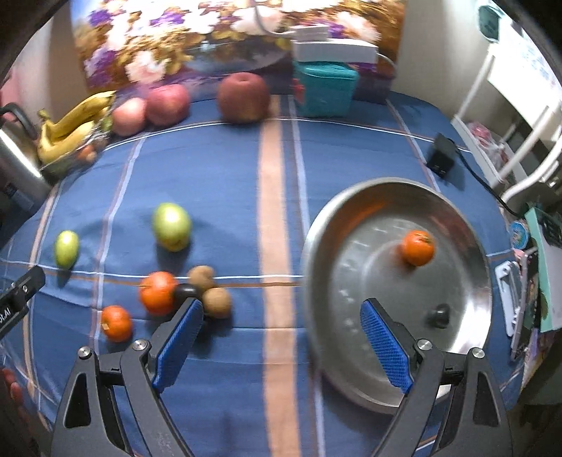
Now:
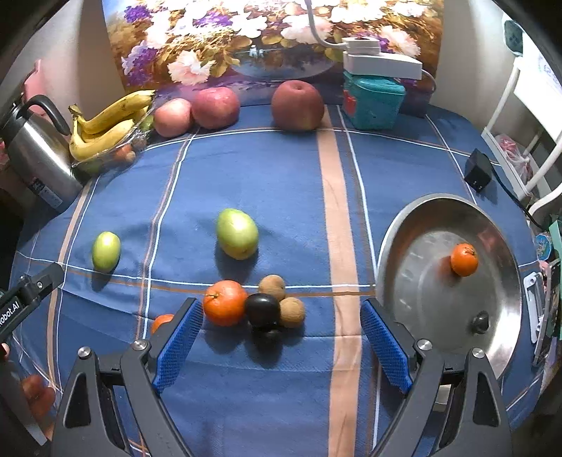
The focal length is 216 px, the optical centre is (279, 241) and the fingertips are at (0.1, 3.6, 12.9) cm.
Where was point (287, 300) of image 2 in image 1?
[211, 291]
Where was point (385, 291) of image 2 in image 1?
[313, 282]
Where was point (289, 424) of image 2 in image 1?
[228, 417]
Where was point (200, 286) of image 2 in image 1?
[141, 278]
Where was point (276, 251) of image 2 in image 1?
[209, 242]
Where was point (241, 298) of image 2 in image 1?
[170, 289]
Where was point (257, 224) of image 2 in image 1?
[192, 217]
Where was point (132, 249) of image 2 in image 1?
[89, 246]
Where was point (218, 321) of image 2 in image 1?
[151, 311]
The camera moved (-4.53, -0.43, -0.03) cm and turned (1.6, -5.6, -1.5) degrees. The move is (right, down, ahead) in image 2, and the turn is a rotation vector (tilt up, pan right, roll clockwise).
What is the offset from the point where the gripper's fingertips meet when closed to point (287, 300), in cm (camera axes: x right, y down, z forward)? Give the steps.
In image 1: (211, 291)
Lens distortion: small
With the camera's turn undone = (211, 291) rotated by (-1.6, 5.6, 1.5) degrees = (232, 295)
Shift in x = 232 - 287 = -55 px
Pixels from centre = 232 - 279 = -47 px
Depth = (focal length * move right - pixels from centre * move ahead) / shift = (216 * (-4.53) - (-47) * (-0.03)) / (-55) = (-978.48 - 1.41) / (-55) = -979.89 / (-55) = 17.8 cm
Right of the camera ≈ 0.6 cm
Down from the camera ≈ 5.0 cm
Offset = (right, down, depth) - fingertips = (0.6, 5.0, 17.8) - (0.1, 3.6, 12.9) = (0.5, 1.4, 4.9) cm
Between the fingers? no
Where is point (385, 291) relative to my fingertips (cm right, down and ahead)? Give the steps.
In image 1: (313, 282)
Lens distortion: too large to triangulate
Estimated depth ≈ 16.0 cm
Right of the camera ≈ 8.7 cm
Down from the camera ≈ 4.2 cm
Offset = (right, down, depth) - fingertips = (8.7, 4.2, 16.0) - (0.1, 3.6, 12.9) = (8.6, 0.6, 3.1) cm
Between the fingers? no
